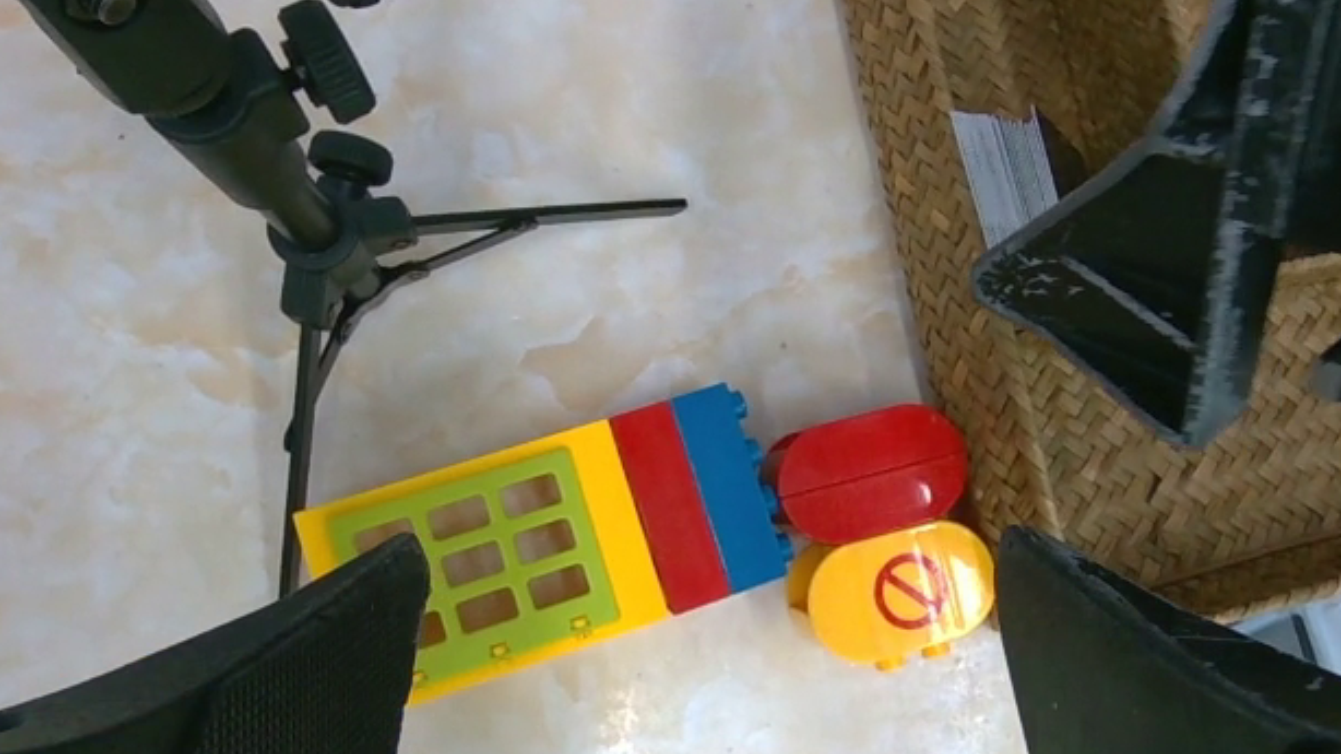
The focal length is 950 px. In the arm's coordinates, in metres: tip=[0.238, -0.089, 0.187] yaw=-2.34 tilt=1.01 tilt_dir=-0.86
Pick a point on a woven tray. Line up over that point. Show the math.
Woven tray: pixel (1018, 3)
Spot straight below the gripper: (646, 551)
Gap right in the picture ~ 0.138 m
Gap up in the picture ~ 0.203 m
Picture right, in the arm's axes = (cos(yaw), sin(yaw)) = (cos(-2.34), sin(-2.34)) = (-0.696, -0.718)
Picture up, in the arm's axes = (-sin(yaw), cos(yaw)) = (0.718, -0.696)
Move = gap right * picture right + gap up * picture up = 0.138 * (-0.696, -0.718) + 0.203 * (0.718, -0.696) = (0.050, -0.240) m
New position = tip + move = (0.238, -0.089) + (0.050, -0.240) = (0.288, -0.329) m
Distance to move = sqrt(0.050**2 + (-0.240)**2) = 0.245 m
Lined up before the move (within 0.02 m)? 0.245 >= 0.02, so no
